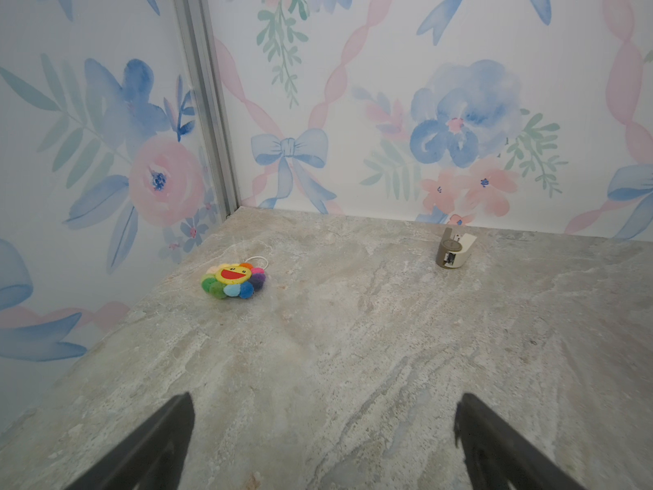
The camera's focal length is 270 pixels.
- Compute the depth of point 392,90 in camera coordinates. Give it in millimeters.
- 412 millimeters from the camera.
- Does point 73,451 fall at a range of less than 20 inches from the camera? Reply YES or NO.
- YES
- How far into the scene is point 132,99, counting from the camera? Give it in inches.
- Around 13.2 inches.
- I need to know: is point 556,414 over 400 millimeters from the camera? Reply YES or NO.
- NO
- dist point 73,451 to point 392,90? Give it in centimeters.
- About 49.9 centimeters, straight-line.
